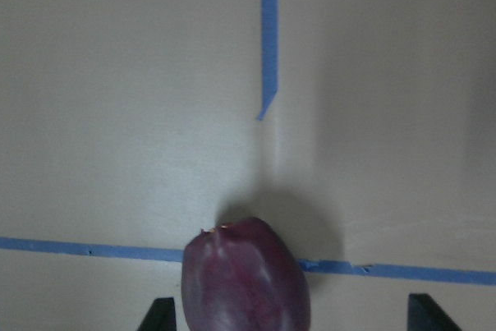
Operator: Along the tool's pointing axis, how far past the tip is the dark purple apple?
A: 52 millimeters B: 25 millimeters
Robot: A: 52 millimeters
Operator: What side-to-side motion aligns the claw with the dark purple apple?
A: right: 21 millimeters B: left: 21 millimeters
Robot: B: left: 21 millimeters
